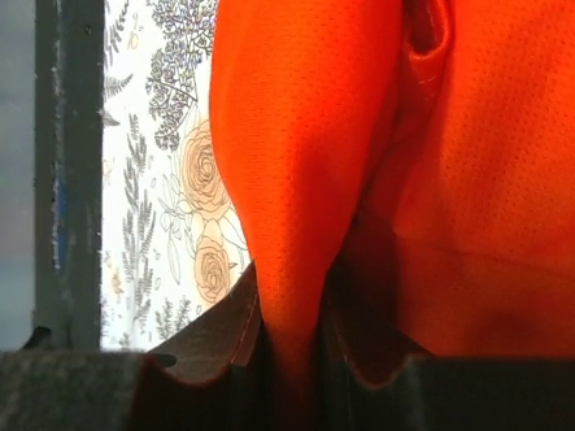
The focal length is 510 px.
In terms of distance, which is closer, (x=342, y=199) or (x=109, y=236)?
(x=342, y=199)

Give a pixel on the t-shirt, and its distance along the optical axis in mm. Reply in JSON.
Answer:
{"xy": [560, 79], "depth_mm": 90}

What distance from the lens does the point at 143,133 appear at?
247 mm

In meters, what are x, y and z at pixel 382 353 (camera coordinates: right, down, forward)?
(0.015, 0.022, 0.080)

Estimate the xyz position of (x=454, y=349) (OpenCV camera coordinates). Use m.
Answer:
(0.036, 0.029, 0.111)

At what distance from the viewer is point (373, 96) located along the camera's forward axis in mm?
98

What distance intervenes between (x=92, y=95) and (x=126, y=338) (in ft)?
0.455

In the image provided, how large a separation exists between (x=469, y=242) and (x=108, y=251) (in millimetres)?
230

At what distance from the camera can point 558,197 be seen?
9.1cm

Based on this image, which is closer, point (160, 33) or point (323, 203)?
point (323, 203)

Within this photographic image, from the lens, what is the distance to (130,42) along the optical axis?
9.98 inches

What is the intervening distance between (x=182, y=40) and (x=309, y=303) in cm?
15.5

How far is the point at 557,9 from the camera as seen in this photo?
0.289 feet

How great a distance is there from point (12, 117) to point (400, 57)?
0.419 metres

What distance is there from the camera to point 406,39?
0.104m

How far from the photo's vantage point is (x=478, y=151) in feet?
0.325

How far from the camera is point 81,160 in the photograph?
0.315 m

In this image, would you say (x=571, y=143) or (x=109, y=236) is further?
(x=109, y=236)
